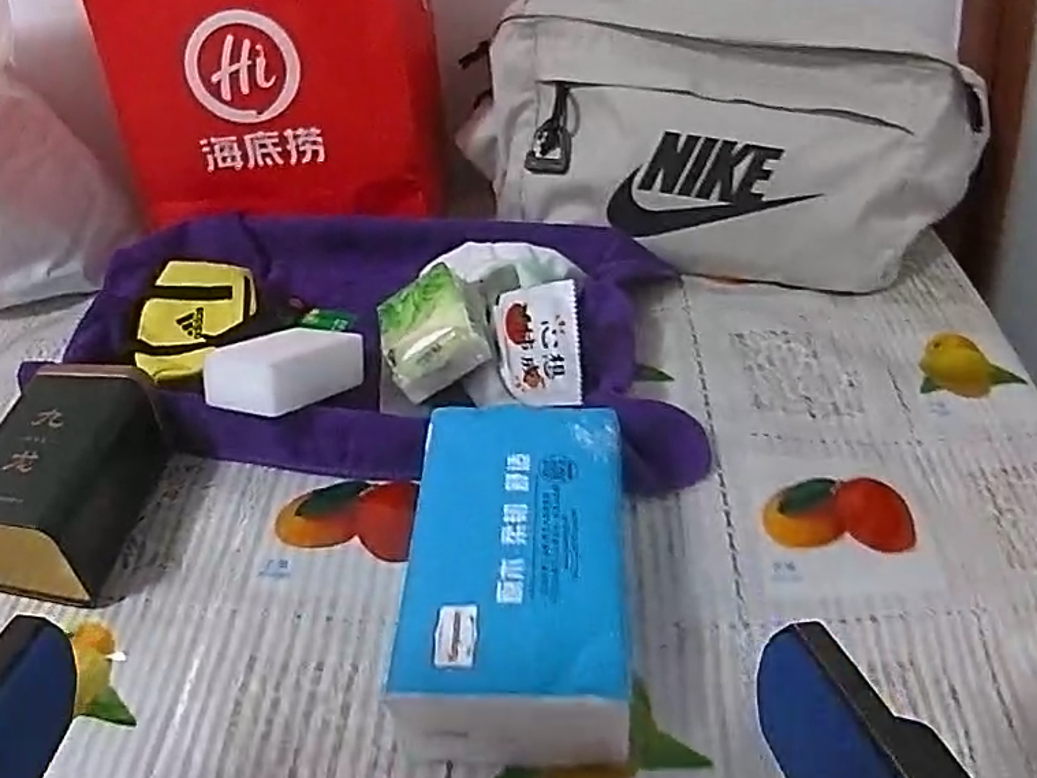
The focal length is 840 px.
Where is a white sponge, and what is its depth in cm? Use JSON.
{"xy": [275, 375], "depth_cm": 41.6}
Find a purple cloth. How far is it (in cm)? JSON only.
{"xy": [335, 264], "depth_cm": 60.6}
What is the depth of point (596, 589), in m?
0.30
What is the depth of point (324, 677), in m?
0.35
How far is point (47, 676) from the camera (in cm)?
10.2
